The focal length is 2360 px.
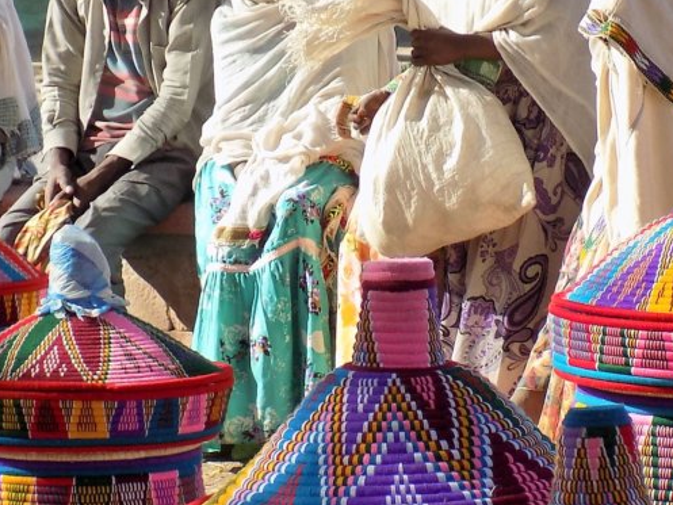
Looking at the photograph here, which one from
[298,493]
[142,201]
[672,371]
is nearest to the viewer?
[298,493]

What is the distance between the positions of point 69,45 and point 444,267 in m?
1.87

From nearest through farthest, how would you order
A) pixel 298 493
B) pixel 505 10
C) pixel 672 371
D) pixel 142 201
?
1. pixel 298 493
2. pixel 672 371
3. pixel 505 10
4. pixel 142 201

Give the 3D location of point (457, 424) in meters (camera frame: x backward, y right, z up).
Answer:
(-2.80, 0.14, -0.20)

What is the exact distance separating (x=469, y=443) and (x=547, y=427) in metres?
2.23

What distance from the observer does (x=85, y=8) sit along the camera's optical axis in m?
7.58

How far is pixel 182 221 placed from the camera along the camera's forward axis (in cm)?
762

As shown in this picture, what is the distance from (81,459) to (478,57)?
2.16m

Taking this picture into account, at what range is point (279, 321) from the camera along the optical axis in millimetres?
6849

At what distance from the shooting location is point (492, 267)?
6267 millimetres

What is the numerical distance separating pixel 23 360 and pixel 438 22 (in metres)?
2.09

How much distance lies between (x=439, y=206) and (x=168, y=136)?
1585 millimetres

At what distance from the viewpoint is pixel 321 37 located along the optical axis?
5826mm

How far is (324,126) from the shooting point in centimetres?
682

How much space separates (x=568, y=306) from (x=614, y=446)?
5.86 ft

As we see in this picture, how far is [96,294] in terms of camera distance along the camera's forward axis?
14.6 feet

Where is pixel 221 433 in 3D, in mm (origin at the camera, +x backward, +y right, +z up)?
(-7023, -344, -542)

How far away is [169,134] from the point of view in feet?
24.3

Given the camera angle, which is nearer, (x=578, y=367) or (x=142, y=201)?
(x=578, y=367)

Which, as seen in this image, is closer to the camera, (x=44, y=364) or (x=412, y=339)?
(x=412, y=339)

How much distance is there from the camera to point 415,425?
2.78 metres

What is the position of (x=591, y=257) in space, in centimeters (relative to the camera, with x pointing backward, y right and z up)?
(-519, 56, -1)

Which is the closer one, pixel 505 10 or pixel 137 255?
pixel 505 10
